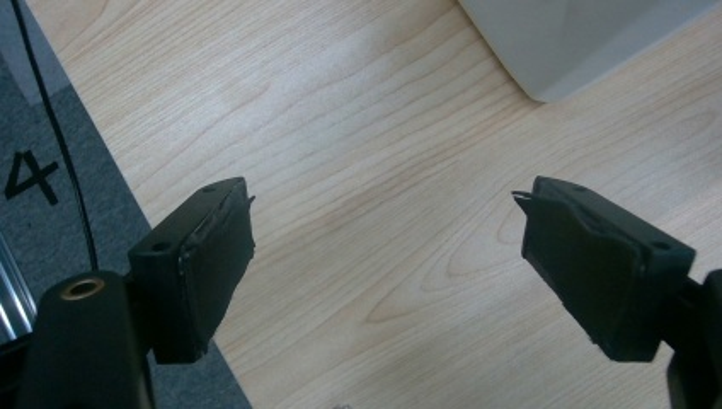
> Along the viewing direction, how far away is the surface at (208,121), in cm?
It's about 19.7 centimeters away.
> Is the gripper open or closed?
It is open
> I'd like the distance from the camera to the point located at (578,43). (Unit: cm)
That's 13.5 centimeters.
> delta depth the surface at (441,43) vs the surface at (598,290), in cm?
I'd say 12.0 centimeters.
> The surface at (389,377) closer than 40 centimeters to the lens? Yes or no?
yes
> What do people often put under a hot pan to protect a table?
A trivet or heat mat
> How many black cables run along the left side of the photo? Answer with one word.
One
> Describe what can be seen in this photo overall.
Two black gripper fingers reach in from the left and right over a pale wood-grain surface. Part of a smooth white or light grey object shows at the top right. On the left is a grey area with a black cable and a dark mark.
